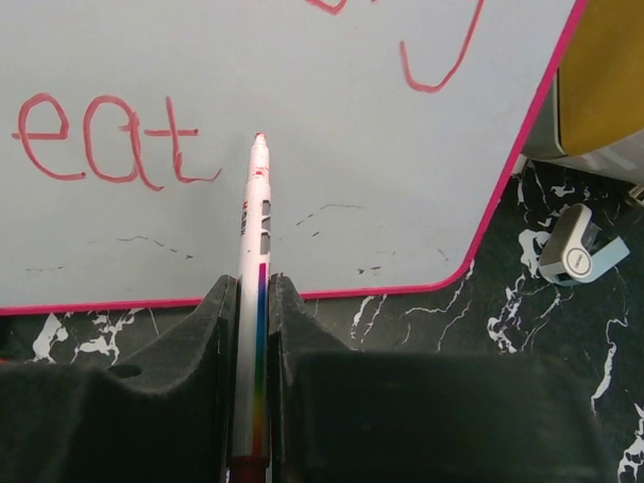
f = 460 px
**Question:** how wide the small metal clip near (579, 256) is?
**Answer:** 57 mm

**Question:** I want to know how far the marker is from the camera.
**Answer:** 98 mm

**Question:** Checking: how far is the small metal clip near (579, 256) from my camera right now?
**Answer:** 347 mm

**Question:** I'm wondering how far the marker near (250, 453) is from the small metal clip near (579, 256).
**Answer:** 344 mm

